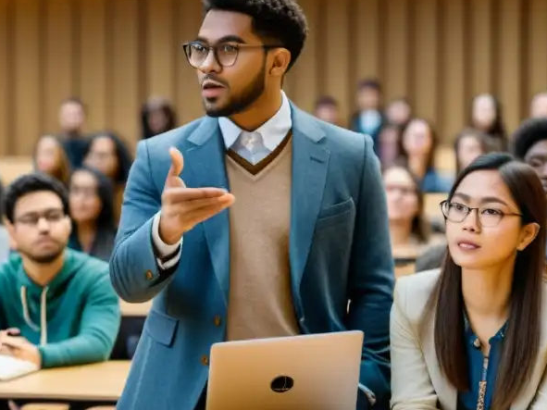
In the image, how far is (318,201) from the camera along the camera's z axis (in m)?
2.12

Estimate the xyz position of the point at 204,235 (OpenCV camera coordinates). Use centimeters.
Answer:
(-13, 6, 211)

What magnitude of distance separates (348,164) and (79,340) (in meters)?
1.46

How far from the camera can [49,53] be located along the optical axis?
1015 cm

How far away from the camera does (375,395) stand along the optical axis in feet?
7.52

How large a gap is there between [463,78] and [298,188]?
7873 millimetres

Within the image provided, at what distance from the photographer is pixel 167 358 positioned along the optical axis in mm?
2147

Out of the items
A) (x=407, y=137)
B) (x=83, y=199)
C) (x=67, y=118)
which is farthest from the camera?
(x=67, y=118)

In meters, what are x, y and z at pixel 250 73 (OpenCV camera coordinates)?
(-0.04, -0.23, 2.07)

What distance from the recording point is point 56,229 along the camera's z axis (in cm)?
355

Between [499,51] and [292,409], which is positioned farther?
[499,51]

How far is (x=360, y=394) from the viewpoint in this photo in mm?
2253

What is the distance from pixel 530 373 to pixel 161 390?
2.32 ft

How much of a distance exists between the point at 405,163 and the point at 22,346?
13.1 feet

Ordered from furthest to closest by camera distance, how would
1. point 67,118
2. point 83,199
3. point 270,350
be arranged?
point 67,118
point 83,199
point 270,350

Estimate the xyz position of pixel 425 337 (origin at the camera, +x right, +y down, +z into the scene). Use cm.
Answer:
(30, 26, 231)

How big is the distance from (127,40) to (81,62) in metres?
0.44

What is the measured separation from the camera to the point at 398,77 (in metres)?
9.95

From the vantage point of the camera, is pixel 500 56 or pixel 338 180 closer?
pixel 338 180

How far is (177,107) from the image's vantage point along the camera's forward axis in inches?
406

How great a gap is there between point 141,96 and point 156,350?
8271 millimetres

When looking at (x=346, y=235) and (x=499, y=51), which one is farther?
(x=499, y=51)

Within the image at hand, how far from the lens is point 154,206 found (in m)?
2.15
